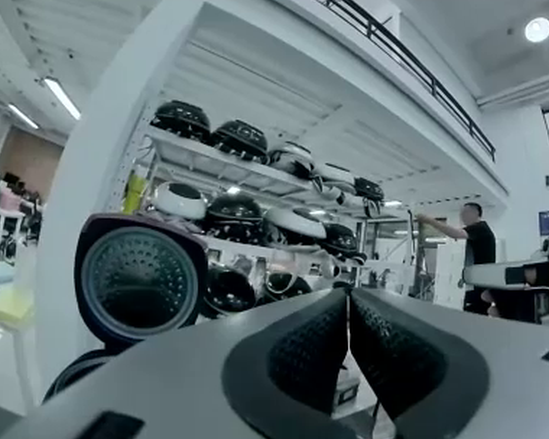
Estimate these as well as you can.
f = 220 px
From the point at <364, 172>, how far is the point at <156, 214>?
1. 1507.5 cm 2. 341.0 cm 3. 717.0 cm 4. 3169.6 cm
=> 2
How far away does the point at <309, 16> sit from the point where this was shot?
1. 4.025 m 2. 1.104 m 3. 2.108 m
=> 2
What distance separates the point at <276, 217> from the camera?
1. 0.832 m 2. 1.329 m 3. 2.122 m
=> 2
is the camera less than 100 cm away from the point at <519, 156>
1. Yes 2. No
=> 2
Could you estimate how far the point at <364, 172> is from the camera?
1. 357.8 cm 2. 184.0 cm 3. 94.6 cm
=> 1
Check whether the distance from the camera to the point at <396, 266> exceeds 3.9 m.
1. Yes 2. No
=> 2
